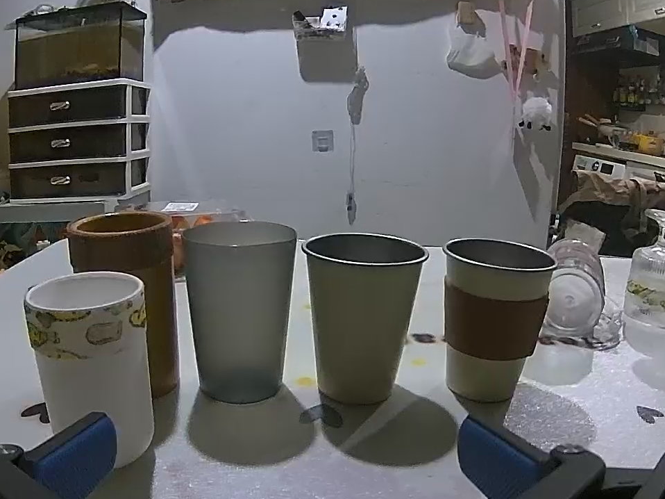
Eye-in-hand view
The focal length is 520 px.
How much is the width of the grey tumbler at (236,264)?
65 mm

How long is the grey tumbler at (236,264) please?
130 mm

Could you estimate how far the grey tumbler at (236,264) is from the camera?
314 mm

What's the distance to the white paper cup at (85,321) from the camera position?
233 mm

